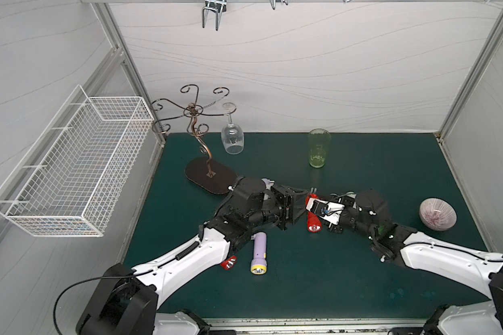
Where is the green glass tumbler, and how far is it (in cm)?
(320, 139), 106.9 cm
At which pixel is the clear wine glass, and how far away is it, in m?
(233, 137), 0.914 m
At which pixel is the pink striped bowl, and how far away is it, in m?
(438, 214), 0.984 m
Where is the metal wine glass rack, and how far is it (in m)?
(213, 176), 1.086 m
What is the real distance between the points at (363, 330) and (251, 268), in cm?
34.5
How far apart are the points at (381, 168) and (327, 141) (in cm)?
25.8
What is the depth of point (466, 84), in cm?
107.5
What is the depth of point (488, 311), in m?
0.527
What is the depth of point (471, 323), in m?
0.560
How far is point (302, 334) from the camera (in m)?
0.777
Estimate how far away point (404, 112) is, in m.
1.196
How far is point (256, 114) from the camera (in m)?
1.181
